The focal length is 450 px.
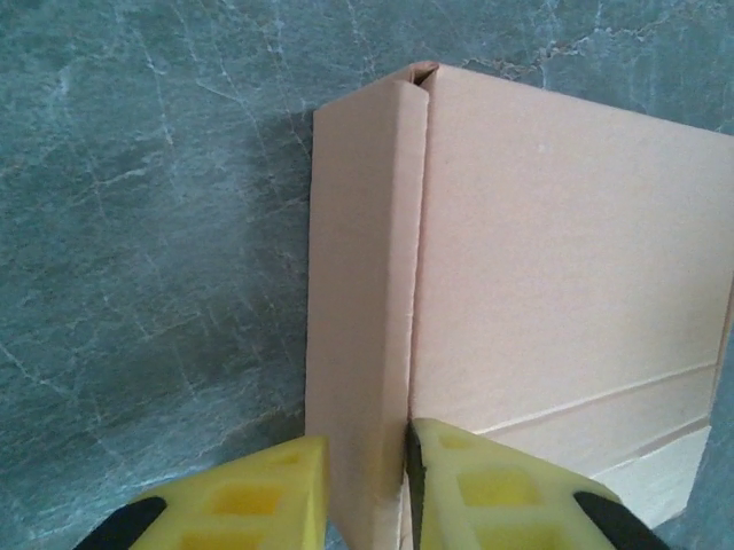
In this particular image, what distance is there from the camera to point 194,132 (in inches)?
3.87

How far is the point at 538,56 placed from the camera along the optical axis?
0.492 ft

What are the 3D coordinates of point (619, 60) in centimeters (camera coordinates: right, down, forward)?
(10.1, -8.4, 17.4)

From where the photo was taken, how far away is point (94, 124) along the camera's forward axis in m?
0.089

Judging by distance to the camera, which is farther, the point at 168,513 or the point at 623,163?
the point at 623,163

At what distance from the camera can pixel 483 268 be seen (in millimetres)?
94

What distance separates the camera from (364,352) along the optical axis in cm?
9.2

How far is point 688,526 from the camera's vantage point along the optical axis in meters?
0.292

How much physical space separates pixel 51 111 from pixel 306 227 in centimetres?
5.8

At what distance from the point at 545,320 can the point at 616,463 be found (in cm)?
7.1

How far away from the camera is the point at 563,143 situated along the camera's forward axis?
0.324 feet

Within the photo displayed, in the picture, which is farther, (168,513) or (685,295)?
(685,295)

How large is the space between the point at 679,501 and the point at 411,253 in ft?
0.591

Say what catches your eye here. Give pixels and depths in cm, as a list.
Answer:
- narrow side wall (361, 287): 9.2 cm

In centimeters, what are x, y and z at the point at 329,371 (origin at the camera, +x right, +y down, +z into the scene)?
(-0.8, 2.3, 10.7)

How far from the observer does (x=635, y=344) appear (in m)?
0.133

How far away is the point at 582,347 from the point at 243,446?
0.303 feet
